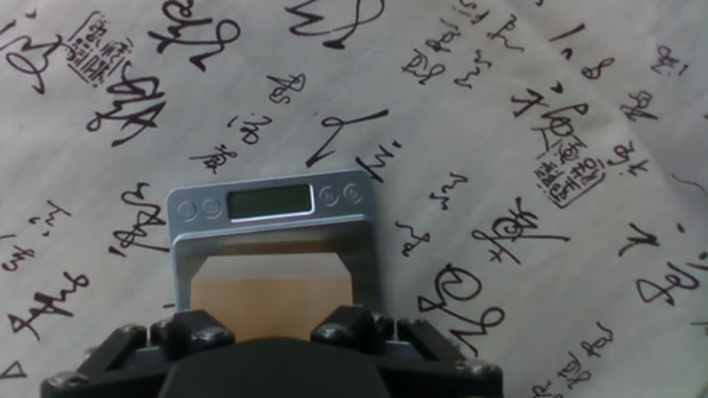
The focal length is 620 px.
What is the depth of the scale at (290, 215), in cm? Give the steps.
Real span ≈ 10.1 cm
Opposite edges: (171, 253), (375, 239)
Span in pixels = √((375 − 171)² + (253 − 239)²) = 204 px
Distance from the camera = focal length × real span ÷ span in pixels = 620 × 10.1 ÷ 204 = 30.7 cm
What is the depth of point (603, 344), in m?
0.320
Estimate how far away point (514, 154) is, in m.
0.321
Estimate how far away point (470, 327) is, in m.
0.320
